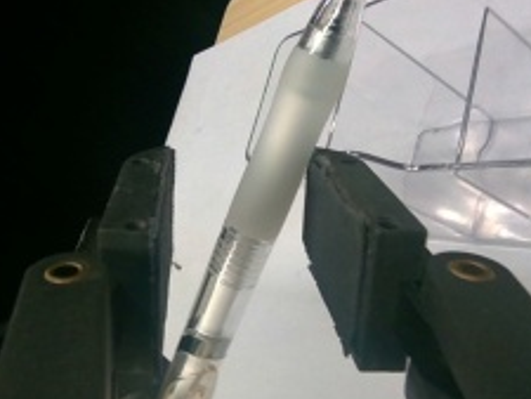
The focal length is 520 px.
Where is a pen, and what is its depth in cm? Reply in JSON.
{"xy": [279, 171], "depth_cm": 9.9}
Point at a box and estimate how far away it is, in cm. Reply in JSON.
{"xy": [520, 55], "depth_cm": 17.6}
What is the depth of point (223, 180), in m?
0.428
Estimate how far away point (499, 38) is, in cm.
16.9
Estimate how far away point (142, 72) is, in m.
1.276
